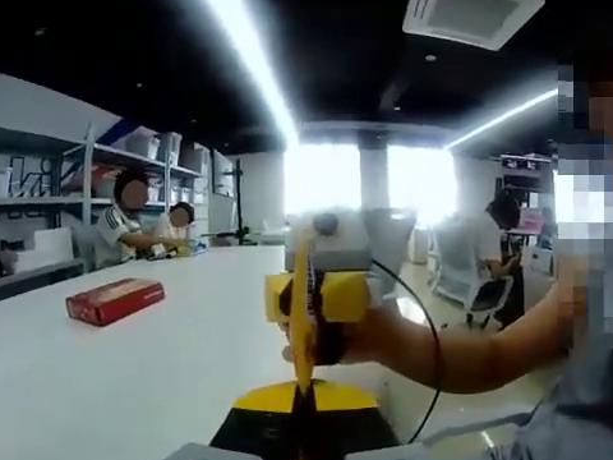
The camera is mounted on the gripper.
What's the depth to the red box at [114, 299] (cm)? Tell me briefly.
From the lens, the red box at [114, 299] is about 48.2 cm away.

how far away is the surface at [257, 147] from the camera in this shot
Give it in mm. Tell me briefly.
The distance from the camera to the surface at [257, 147] is 5283 mm.

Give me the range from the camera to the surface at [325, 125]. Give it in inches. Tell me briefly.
From the lens, the surface at [325, 125] is about 186.8 in away.

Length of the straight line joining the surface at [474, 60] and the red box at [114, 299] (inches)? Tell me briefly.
The surface at [474, 60] and the red box at [114, 299] sit about 142.3 in from each other.

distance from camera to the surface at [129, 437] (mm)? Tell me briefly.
The surface at [129, 437] is at a depth of 164 mm.

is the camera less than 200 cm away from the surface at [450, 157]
No

